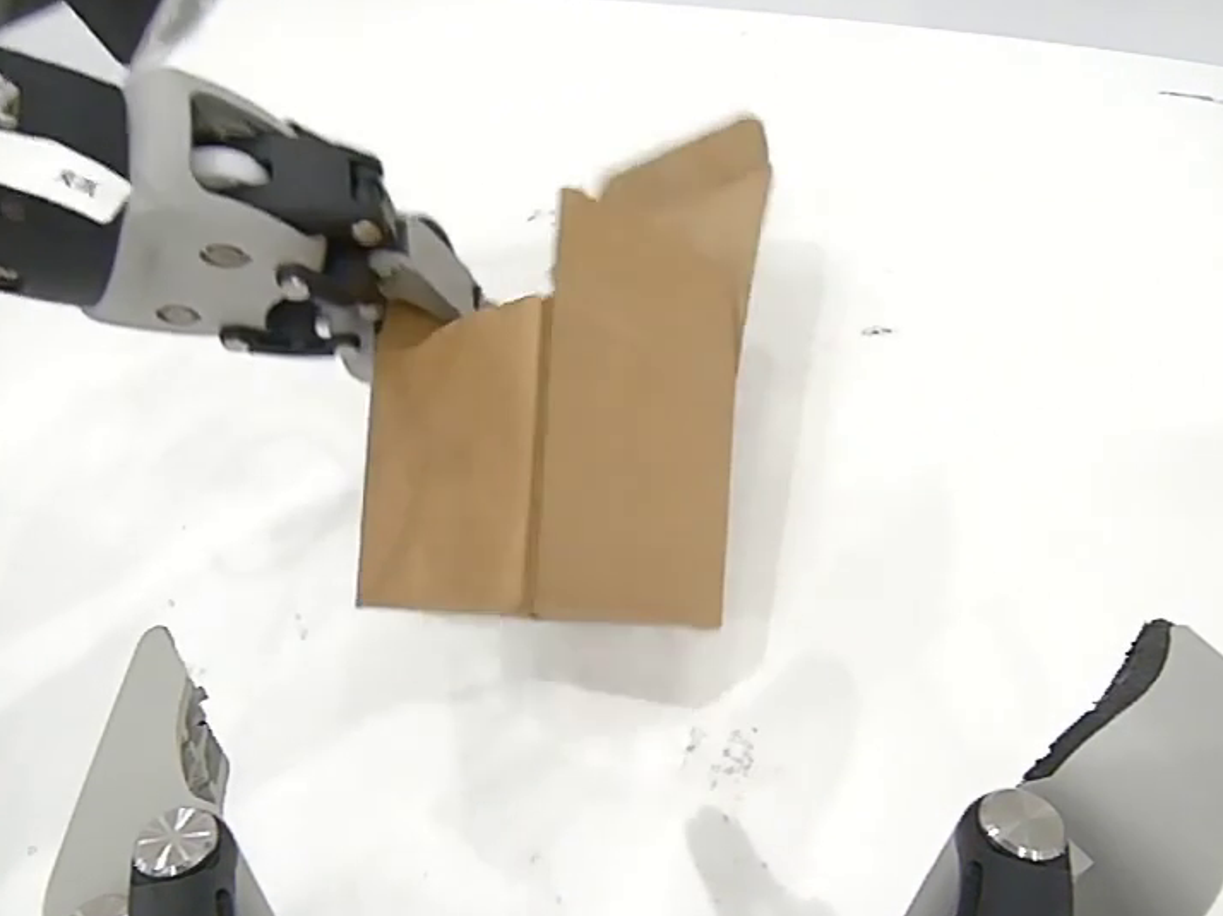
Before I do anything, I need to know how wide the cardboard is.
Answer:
0.114 meters
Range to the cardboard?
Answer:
0.221 meters
